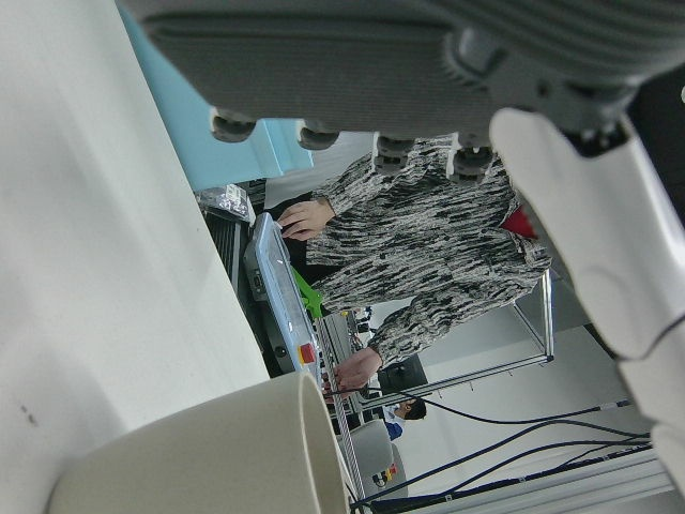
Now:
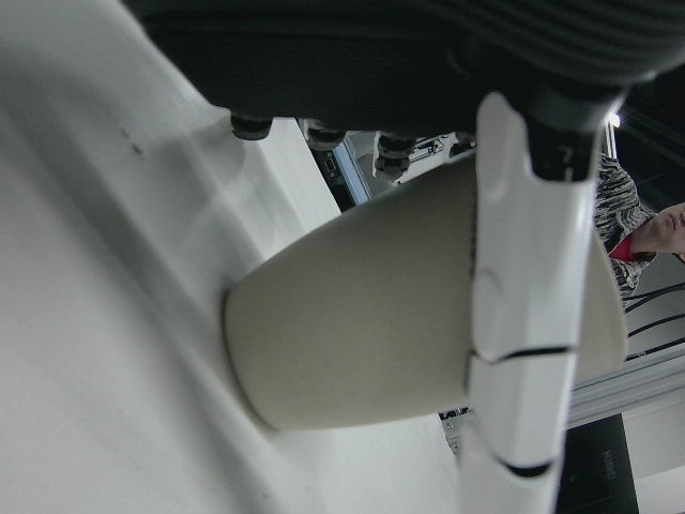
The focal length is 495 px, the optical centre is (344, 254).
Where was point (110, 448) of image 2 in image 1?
out of view
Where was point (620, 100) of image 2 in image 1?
on the gripper
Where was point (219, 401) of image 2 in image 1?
out of view
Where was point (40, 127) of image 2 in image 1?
out of view
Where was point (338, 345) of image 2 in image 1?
out of view
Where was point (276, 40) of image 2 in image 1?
on the gripper
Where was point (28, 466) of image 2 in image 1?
out of view
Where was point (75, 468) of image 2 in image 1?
out of view
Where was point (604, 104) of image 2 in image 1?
on the gripper
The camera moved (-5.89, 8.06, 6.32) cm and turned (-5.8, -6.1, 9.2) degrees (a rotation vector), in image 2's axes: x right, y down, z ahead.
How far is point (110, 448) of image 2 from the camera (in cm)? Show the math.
Same point in image 1: out of view, so can't triangulate
Estimated depth ≈ 9.2 cm
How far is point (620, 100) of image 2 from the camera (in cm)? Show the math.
Same point in image 1: it moves with the camera, so can't triangulate
Estimated depth ≈ 6.6 cm
